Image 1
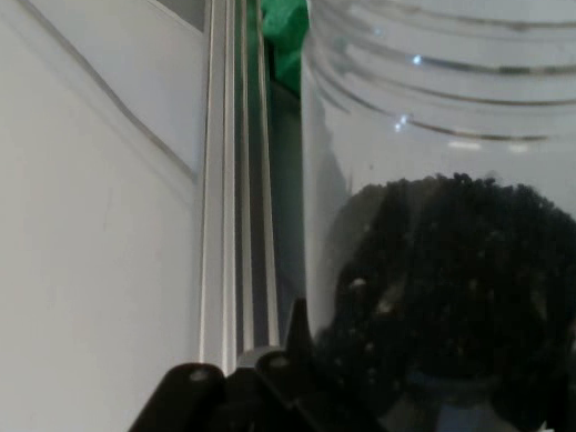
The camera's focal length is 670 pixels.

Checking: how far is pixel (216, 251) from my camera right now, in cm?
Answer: Roughly 61.3 centimeters from the viewpoint.
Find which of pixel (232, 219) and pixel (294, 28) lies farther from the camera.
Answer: Pixel (294, 28) lies farther out.
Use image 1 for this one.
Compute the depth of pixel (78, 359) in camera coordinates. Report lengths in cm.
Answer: About 52.4 centimeters from the camera.
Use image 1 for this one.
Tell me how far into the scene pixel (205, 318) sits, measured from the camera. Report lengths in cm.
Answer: Approximately 58.6 centimeters.
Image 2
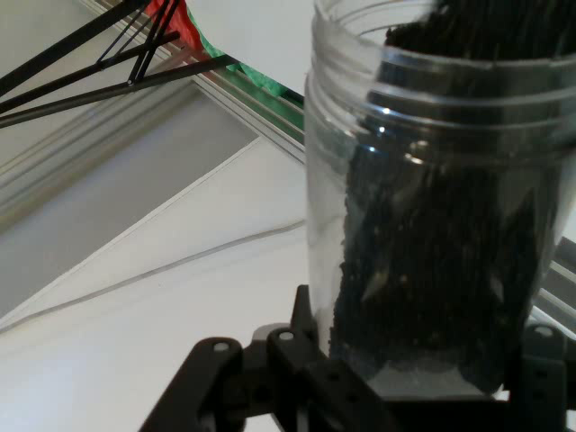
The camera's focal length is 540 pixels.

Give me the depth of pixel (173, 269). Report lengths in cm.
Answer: About 80.0 centimeters from the camera.
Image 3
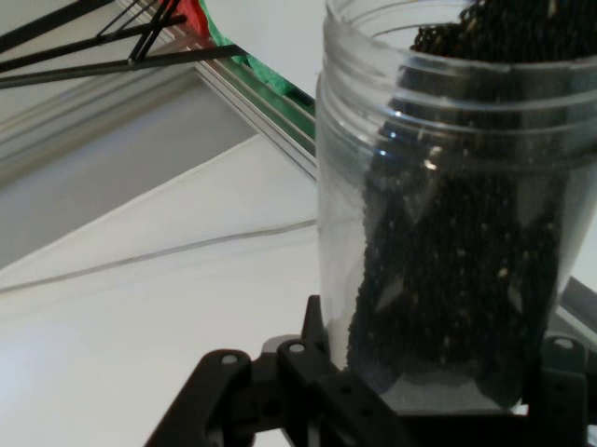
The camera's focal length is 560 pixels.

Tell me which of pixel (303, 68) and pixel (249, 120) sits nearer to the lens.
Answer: Pixel (303, 68) is closest.
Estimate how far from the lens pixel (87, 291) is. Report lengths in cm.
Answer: 77.8 centimeters or so.
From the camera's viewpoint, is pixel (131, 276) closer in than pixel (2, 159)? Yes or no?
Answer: yes
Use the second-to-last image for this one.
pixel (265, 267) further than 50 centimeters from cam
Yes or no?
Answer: yes
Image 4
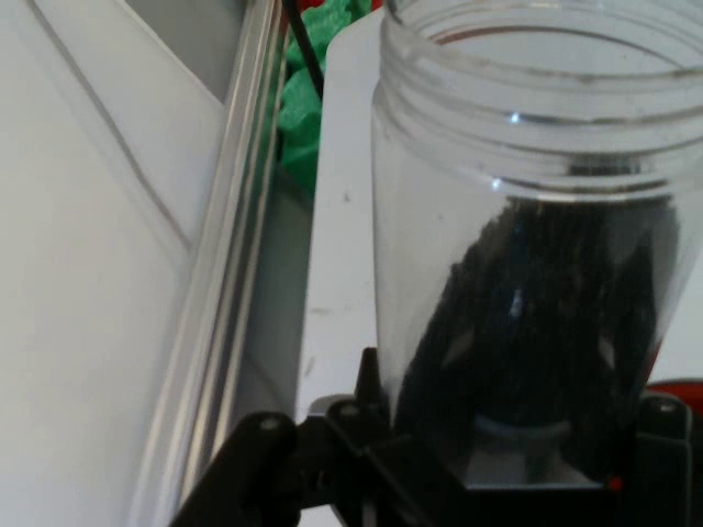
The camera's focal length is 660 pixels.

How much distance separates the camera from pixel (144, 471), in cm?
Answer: 61.7 centimeters or so.
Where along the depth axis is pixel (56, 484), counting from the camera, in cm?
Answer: Around 56.9 centimeters.
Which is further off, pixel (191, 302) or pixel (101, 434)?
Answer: Pixel (191, 302) is farther.
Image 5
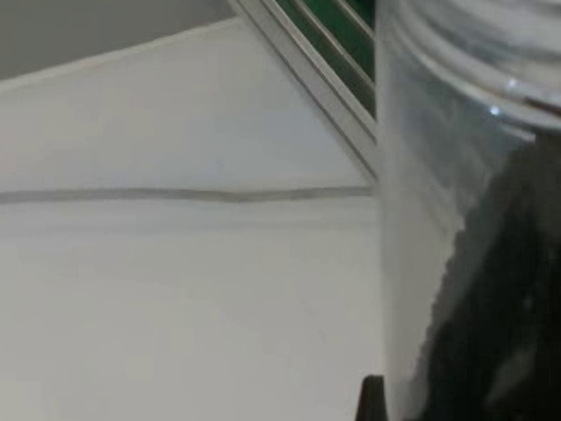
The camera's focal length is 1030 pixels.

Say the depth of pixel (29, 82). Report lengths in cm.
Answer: 88.6 centimeters from the camera.
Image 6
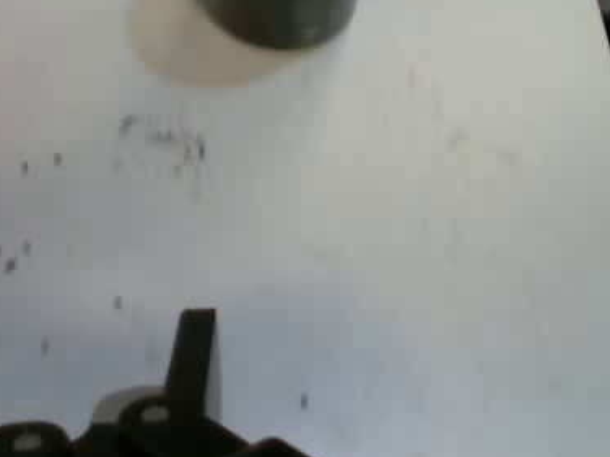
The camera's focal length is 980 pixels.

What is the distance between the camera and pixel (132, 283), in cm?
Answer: Approximately 34.0 centimeters.
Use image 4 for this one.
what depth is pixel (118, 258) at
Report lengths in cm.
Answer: Estimated at 70.7 centimeters.
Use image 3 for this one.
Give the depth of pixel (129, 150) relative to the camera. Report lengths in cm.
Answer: 100.7 centimeters, roughly.
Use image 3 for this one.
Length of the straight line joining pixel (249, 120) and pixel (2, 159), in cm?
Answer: They're about 46.6 centimeters apart.
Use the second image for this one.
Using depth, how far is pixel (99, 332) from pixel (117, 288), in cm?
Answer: Somewhere around 7.4 centimeters.
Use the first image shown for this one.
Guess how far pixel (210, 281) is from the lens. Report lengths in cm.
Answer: Looks like 60.1 centimeters.
